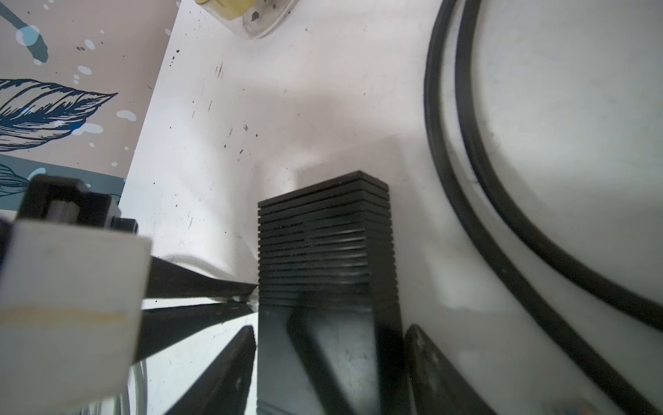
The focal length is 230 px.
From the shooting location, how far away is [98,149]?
0.421 meters

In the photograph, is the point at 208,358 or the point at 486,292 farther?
the point at 208,358

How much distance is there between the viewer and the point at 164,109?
0.343 metres

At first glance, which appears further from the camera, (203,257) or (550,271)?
(203,257)

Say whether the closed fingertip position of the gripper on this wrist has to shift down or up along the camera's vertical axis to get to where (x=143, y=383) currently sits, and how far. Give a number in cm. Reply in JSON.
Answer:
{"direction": "down", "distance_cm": 12.3}

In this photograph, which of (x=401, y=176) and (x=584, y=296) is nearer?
(x=584, y=296)

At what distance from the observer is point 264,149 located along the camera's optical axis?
0.179 meters

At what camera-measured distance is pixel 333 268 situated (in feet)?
0.306

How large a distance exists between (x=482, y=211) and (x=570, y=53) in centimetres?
5.9

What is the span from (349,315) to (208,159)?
0.212 m

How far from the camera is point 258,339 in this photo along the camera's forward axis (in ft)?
0.370

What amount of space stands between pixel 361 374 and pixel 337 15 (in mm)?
188

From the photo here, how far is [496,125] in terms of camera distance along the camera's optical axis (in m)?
0.091

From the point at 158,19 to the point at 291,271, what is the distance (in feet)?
1.777

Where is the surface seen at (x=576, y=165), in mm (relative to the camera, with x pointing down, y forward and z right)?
(-12, 76, 80)

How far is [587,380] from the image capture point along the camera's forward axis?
68mm

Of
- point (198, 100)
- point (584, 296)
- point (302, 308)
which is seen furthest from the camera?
point (198, 100)

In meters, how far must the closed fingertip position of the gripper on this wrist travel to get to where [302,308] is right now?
0.015

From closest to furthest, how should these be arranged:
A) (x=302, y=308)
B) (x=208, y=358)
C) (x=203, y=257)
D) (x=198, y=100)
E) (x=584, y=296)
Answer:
(x=584, y=296) < (x=302, y=308) < (x=208, y=358) < (x=203, y=257) < (x=198, y=100)

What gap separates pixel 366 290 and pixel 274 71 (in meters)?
0.177

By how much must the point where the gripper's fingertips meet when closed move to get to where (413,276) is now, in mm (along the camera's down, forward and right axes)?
(-21, 6, 36)

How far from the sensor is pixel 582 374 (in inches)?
2.69

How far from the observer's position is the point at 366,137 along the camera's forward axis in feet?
0.413

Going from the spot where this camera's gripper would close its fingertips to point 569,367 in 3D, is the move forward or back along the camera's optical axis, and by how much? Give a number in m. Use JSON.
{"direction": "back", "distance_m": 0.024}

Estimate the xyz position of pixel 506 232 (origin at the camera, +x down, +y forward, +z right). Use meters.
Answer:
(0.009, 0.084, 0.063)

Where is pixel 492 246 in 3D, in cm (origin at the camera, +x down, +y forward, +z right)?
(1.4, 8.2, 5.7)

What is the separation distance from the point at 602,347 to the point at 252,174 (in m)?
0.193
